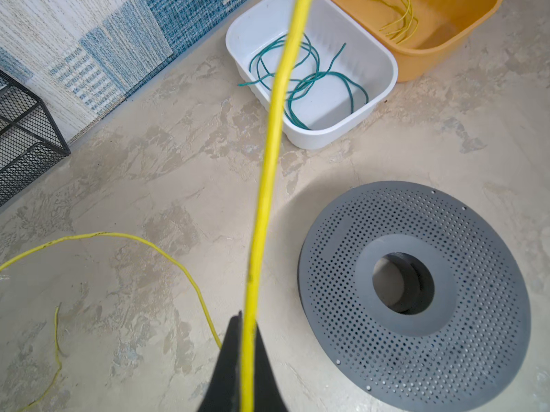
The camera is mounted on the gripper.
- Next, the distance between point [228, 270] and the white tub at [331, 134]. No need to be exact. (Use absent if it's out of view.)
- 221 millimetres
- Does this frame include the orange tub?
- Yes
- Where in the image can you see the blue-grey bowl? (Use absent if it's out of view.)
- absent
